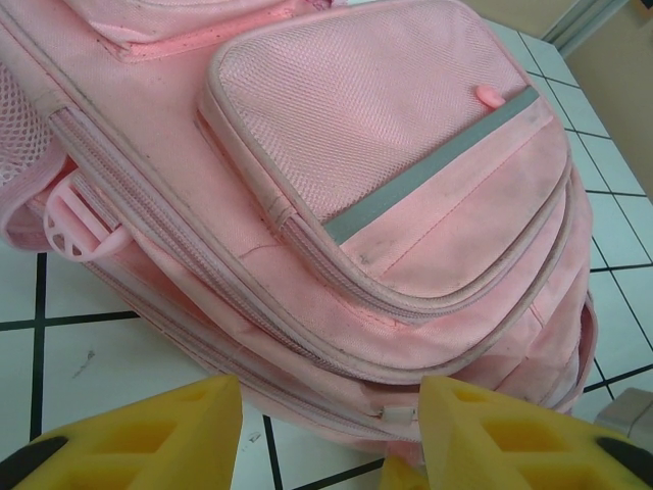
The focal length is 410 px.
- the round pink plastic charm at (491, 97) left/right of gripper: Right.
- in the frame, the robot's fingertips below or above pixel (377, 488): Above.
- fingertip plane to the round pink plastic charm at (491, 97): 178mm.
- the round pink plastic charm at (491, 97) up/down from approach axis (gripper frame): Up: 47mm.
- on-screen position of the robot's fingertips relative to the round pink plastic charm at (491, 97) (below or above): Below.
